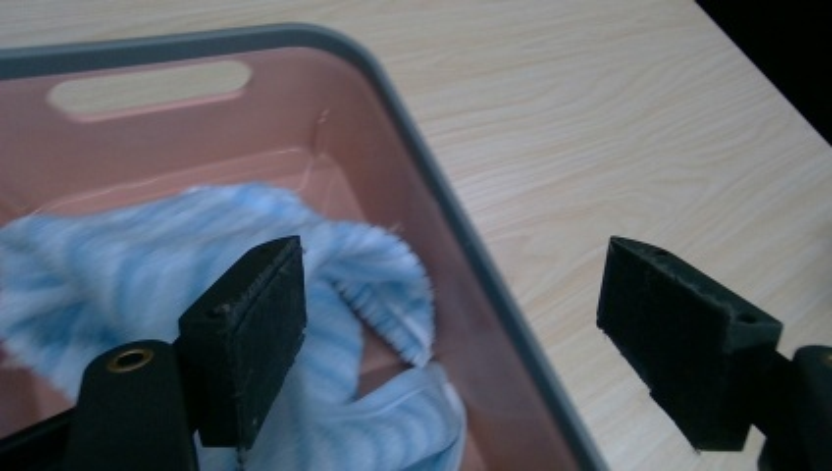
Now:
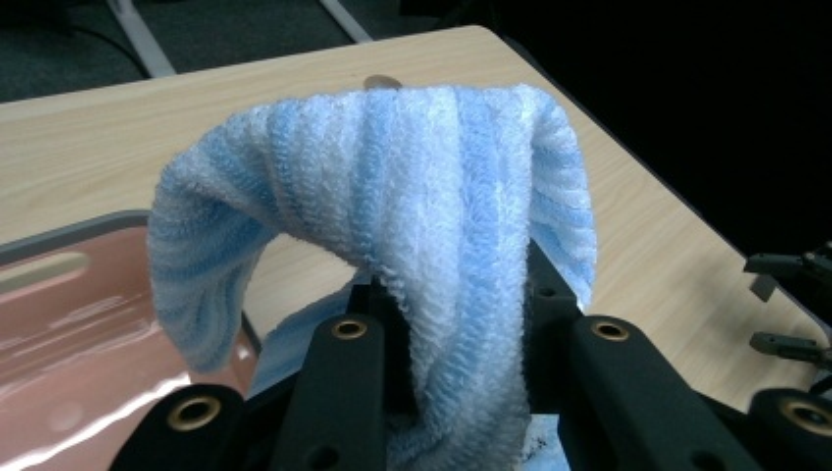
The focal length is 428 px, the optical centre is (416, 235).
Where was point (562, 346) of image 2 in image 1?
on the gripper
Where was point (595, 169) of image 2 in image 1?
[736, 98]
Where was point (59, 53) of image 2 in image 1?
out of view
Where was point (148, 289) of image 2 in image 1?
[291, 132]
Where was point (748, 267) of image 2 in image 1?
out of view
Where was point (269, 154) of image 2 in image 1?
moved
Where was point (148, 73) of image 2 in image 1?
out of view
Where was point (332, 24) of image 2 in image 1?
out of view
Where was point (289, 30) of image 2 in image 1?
out of view
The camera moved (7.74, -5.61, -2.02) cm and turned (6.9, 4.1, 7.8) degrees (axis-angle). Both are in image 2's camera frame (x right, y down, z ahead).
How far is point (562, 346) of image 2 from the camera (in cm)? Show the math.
Same point in image 1: it moves with the camera, so can't triangulate
Depth by eye ≈ 8.0 cm
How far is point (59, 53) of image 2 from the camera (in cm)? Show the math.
Same point in image 1: out of view, so can't triangulate
Depth by eye ≈ 128.3 cm
